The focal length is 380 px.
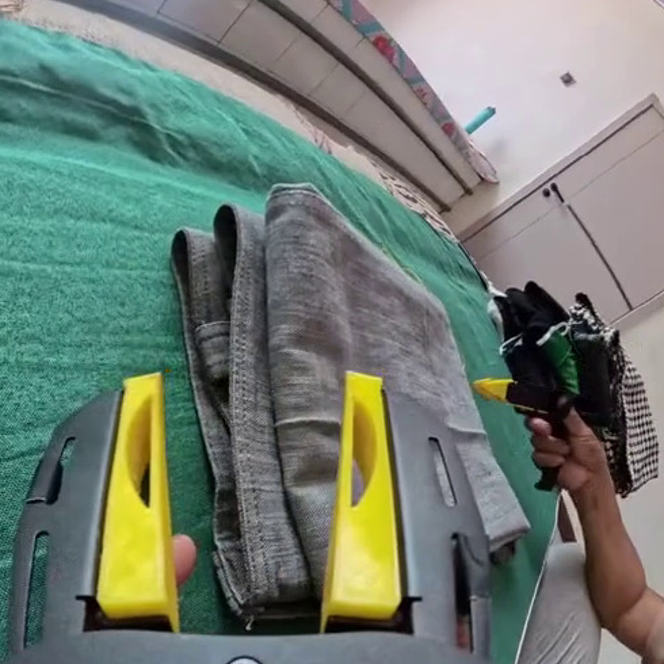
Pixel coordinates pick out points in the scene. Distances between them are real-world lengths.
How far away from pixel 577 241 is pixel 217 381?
3.306 metres

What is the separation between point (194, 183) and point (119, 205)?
12.0cm

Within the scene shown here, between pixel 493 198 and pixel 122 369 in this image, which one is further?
pixel 493 198

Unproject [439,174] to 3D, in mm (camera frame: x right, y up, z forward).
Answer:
(823, 1171, 2717)

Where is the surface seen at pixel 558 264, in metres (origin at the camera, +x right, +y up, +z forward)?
(1.830, 0.571, 2.820)

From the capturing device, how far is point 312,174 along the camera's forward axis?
1.950ft

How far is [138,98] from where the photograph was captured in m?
0.350

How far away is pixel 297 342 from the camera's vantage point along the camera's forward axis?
0.220 meters

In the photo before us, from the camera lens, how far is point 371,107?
1837mm

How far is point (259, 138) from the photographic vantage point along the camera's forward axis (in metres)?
0.520

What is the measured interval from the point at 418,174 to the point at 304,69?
1.359 m

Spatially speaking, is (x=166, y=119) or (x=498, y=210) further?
(x=498, y=210)

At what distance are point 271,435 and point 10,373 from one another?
0.141 meters

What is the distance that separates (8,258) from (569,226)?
11.181ft

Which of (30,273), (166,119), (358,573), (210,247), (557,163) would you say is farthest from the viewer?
(557,163)

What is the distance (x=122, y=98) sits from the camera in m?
0.329

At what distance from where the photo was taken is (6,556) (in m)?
0.097

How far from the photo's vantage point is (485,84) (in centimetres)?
289.5

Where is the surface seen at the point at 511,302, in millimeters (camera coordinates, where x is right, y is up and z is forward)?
(564, 101, 1148)

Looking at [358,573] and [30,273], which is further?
[30,273]

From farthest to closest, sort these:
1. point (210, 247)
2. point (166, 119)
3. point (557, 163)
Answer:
point (557, 163), point (166, 119), point (210, 247)

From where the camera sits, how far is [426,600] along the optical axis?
60 mm

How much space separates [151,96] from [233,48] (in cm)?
116.5
